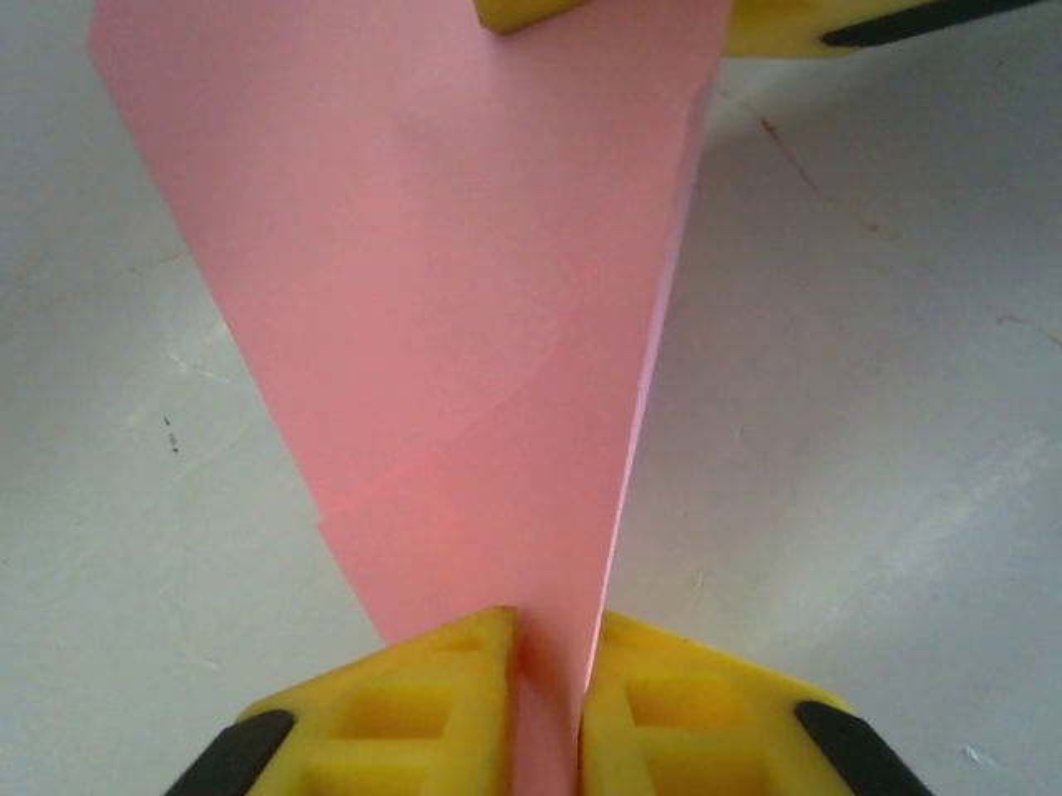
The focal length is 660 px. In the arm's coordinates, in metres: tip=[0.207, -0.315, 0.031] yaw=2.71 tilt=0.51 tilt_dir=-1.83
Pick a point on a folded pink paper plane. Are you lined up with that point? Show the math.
Folded pink paper plane: at (450, 299)
Where the gripper would land: (545, 630)
Offset right in the image ≈ -0.017 m
Offset up in the image ≈ 0.053 m
Image right, in the arm's axes = (cos(yaw), sin(yaw)) = (cos(2.71), sin(2.71)) = (-0.908, 0.418)
Image up, in the arm's axes = (-sin(yaw), cos(yaw)) = (-0.418, -0.908)
Move = offset right × image right + offset up × image up = -0.017 × (-0.908, 0.418) + 0.053 × (-0.418, -0.908) = (-0.007, -0.055) m
New position = tip + move = (0.207, -0.315) + (-0.007, -0.055) = (0.200, -0.370) m
Distance to move = √((-0.007)² + (-0.055)²) = 0.055 m
Lined up (within 0.02 m)? 0.055 ≥ 0.02, so no
